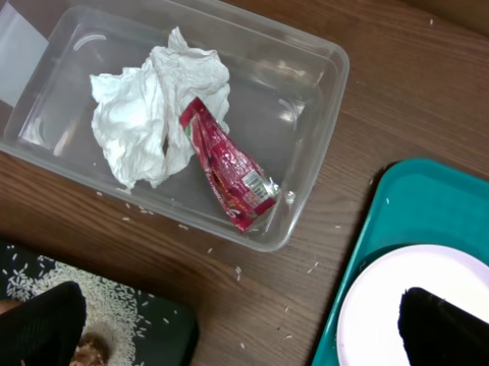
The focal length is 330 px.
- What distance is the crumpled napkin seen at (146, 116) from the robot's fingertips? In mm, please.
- The gap is 294 millimetres.
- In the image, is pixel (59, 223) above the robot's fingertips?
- Yes.
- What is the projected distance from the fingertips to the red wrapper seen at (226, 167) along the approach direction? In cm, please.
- 23.7 centimetres or so.
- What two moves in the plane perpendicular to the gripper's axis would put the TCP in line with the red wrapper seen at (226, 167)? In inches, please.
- Move the gripper 0.7 inches left and 2.3 inches down.
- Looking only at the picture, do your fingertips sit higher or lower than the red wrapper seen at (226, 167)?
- In the picture, the fingertips appear lower than the red wrapper seen at (226, 167).
